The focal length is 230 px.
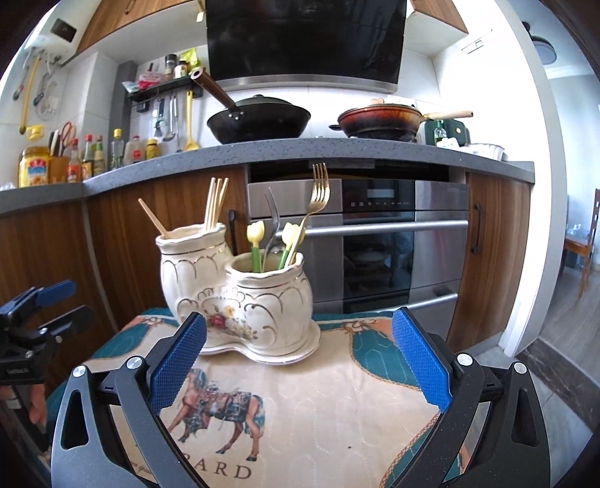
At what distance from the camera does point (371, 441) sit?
130mm

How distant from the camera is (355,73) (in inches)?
32.59

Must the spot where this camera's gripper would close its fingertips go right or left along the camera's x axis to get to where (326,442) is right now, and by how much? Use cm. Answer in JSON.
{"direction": "right", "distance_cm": 2.0}

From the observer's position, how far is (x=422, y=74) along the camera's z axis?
91.1 centimetres

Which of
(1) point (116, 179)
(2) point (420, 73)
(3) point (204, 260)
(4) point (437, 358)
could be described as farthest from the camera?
(2) point (420, 73)

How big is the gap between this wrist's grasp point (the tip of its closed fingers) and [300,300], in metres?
0.09

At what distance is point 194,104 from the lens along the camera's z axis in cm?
86.0

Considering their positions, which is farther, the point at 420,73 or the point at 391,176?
the point at 420,73

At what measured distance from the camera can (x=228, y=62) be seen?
0.73 metres

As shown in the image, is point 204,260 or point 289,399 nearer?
point 289,399

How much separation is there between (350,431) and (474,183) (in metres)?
0.69

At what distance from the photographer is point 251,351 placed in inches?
9.15

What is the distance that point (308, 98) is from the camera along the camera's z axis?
3.022 ft

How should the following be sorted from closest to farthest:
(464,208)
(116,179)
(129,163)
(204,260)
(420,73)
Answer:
(204,260), (116,179), (464,208), (129,163), (420,73)

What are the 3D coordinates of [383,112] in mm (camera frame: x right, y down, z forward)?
(266, -430, 610)

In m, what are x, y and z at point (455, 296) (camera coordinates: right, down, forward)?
(0.443, 0.137, 0.540)

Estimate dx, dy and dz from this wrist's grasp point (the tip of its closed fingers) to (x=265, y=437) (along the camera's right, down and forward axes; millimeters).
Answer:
(-30, 121, 14)

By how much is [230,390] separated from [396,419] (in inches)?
6.44

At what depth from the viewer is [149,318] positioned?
315 millimetres

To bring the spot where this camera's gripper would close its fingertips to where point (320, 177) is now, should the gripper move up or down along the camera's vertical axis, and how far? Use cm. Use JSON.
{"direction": "up", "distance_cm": 12.1}

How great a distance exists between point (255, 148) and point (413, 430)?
1.594ft

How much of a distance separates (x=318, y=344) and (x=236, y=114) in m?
0.62

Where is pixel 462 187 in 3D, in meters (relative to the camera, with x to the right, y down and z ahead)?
(0.451, -0.168, 0.510)

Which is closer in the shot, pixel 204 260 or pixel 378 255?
pixel 204 260

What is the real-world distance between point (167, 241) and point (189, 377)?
153 mm

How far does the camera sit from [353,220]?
503 mm

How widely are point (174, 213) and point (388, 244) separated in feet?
1.64
